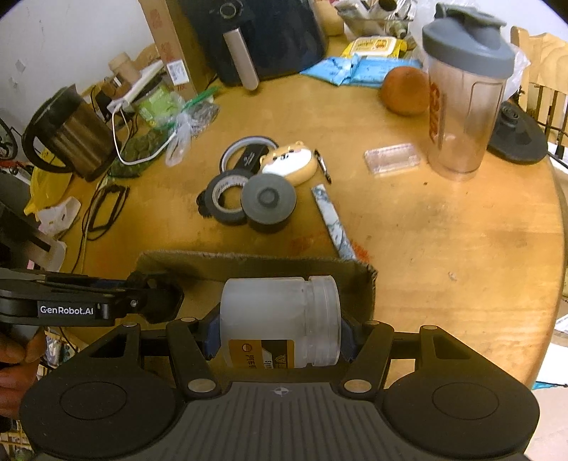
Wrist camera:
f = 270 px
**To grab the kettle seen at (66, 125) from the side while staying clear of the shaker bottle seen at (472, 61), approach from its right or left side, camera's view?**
left

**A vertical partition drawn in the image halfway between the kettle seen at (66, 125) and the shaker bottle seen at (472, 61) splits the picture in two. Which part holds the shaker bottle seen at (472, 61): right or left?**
right

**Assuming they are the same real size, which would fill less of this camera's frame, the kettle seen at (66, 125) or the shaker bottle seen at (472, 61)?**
the kettle

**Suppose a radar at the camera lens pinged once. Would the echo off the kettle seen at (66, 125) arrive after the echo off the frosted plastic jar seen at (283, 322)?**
yes

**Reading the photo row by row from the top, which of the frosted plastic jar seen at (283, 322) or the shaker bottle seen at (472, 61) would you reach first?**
the shaker bottle

